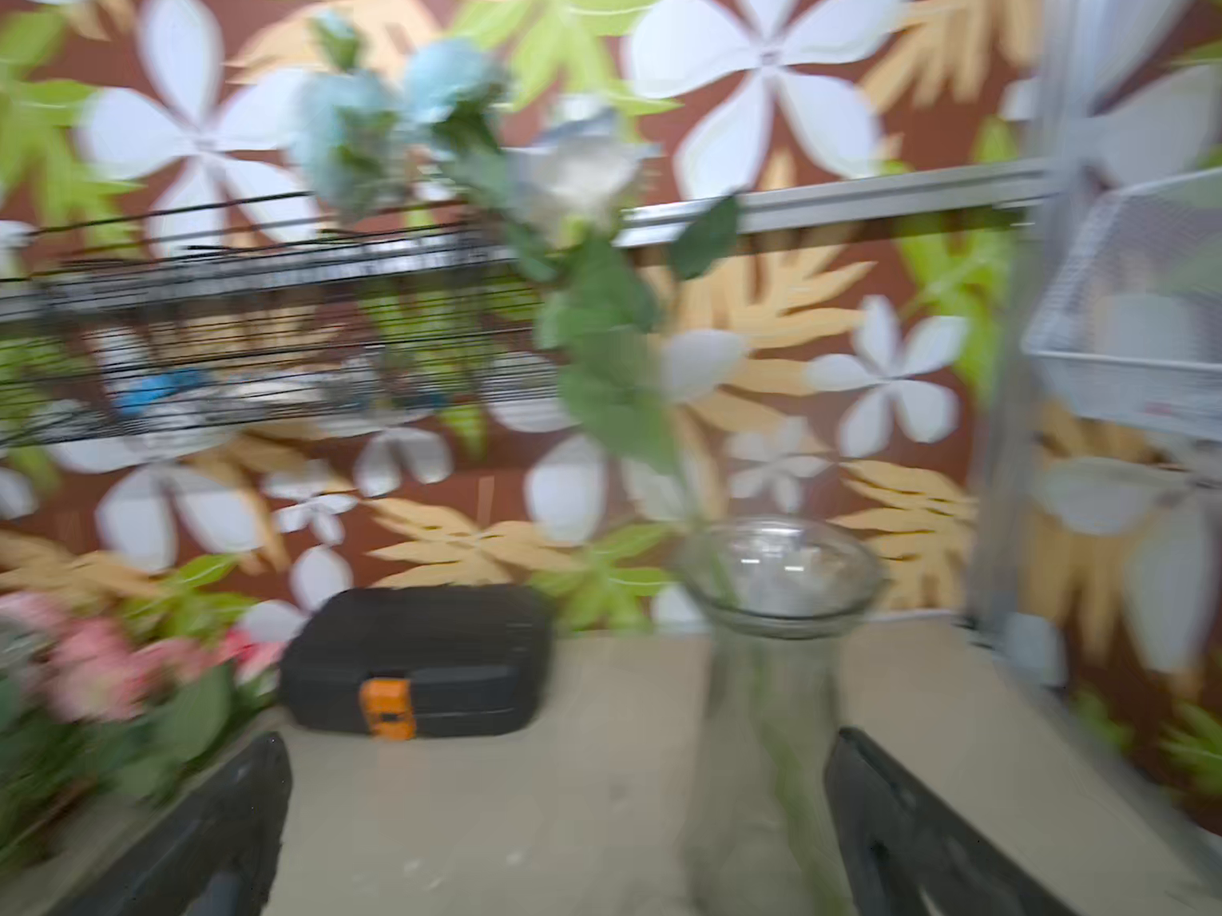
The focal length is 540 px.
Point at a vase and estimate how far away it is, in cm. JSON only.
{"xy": [778, 577], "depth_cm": 26.4}
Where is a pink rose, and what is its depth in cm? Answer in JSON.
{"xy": [33, 610], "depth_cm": 55.0}
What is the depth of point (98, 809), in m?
0.450
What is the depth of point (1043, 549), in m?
0.505
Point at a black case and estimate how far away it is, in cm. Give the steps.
Pixel: (464, 640)
Opposite edges: (415, 587), (417, 733)
Size in pixels = sqrt((417 - 415)**2 + (733 - 587)**2) = 146 px
Real size ~ 13.8 cm
Depth = focal length * real size / size in pixels = 540 * 13.8 / 146 = 51.0 cm
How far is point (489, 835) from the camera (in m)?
0.385
